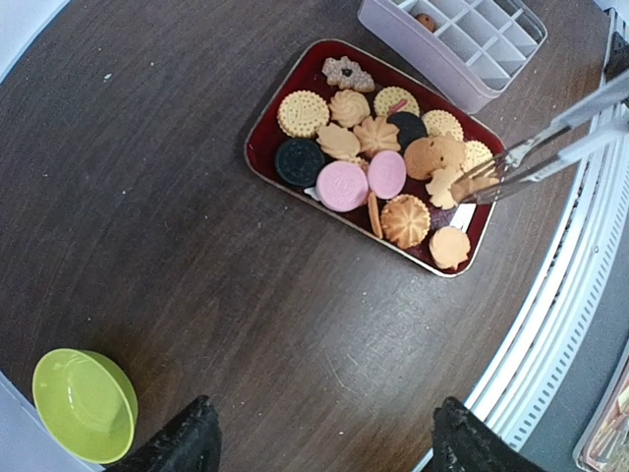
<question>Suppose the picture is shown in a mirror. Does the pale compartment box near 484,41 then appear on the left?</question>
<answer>yes</answer>
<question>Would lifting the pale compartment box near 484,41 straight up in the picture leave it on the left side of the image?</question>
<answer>no</answer>
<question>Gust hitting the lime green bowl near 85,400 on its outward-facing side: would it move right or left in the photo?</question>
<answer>right</answer>
